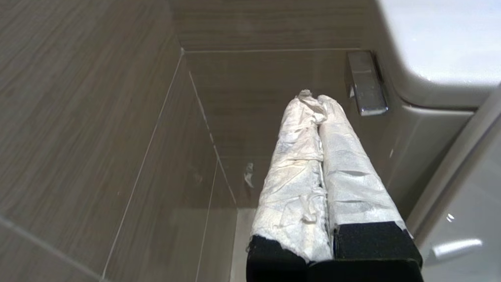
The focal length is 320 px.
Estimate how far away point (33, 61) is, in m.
0.23
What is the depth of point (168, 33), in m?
0.50
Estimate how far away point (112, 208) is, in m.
0.34
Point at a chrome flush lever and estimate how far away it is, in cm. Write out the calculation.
Pixel: (366, 83)
Opposite edges: (351, 86), (379, 80)
Apparent size = √((379 − 351)² + (86 − 80)²) = 29 px
Physical size ≈ 2.9 cm
Depth = focal length × physical size ÷ apparent size = 320 × 2.9 ÷ 29 = 32.0 cm
